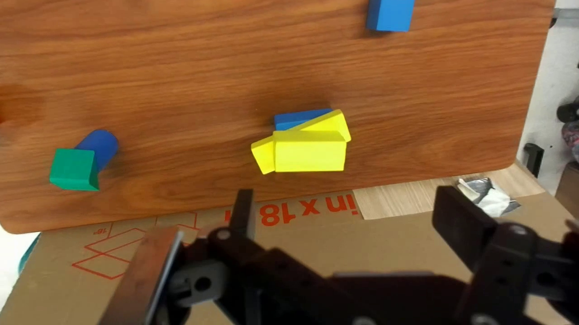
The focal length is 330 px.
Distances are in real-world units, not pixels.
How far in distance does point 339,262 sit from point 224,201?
0.146 metres

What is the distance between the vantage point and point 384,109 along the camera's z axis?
13.61 inches

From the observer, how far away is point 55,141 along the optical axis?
13.12 inches

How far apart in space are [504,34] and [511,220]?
196 millimetres

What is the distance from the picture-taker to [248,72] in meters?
0.317

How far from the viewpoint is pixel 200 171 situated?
362 mm

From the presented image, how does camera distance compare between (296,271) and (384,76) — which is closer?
(296,271)

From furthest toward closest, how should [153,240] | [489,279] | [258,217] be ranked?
[258,217] → [153,240] → [489,279]

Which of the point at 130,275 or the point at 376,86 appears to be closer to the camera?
the point at 130,275

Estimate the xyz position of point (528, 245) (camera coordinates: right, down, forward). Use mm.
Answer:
(77, 26, 108)

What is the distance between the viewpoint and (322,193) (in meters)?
0.393

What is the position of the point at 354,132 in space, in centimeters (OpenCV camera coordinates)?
(6.8, -3.4, 35.5)

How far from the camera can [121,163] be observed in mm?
350

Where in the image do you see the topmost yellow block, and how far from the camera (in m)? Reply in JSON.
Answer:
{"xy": [310, 151], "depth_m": 0.283}

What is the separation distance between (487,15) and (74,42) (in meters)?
0.377

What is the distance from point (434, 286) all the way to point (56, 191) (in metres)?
0.398

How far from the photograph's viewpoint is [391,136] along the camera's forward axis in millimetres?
360

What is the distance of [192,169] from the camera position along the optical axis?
360 mm
